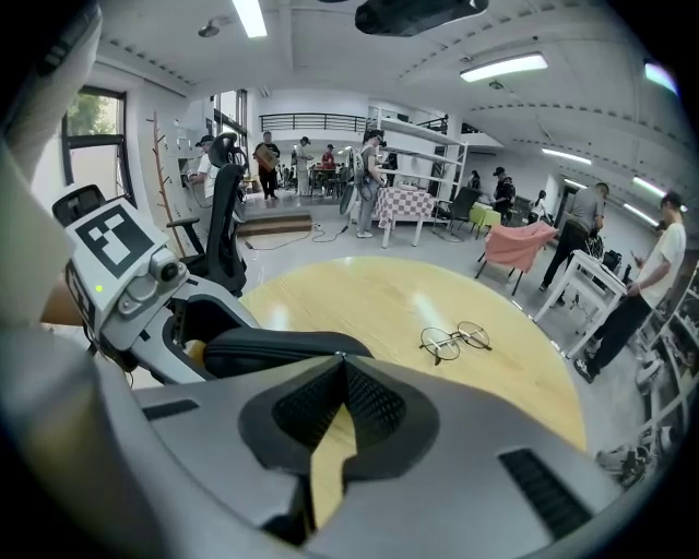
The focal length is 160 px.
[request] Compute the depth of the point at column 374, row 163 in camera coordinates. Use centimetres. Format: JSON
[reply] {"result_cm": 173.7}
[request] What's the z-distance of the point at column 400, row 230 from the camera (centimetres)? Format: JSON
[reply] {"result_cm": 285.6}
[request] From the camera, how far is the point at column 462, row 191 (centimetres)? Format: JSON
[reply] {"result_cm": 211.9}
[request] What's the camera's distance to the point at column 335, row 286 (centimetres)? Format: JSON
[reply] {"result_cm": 30.5}
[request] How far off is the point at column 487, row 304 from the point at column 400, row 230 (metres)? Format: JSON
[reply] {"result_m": 2.820}
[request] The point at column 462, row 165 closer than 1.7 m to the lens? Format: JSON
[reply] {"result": false}
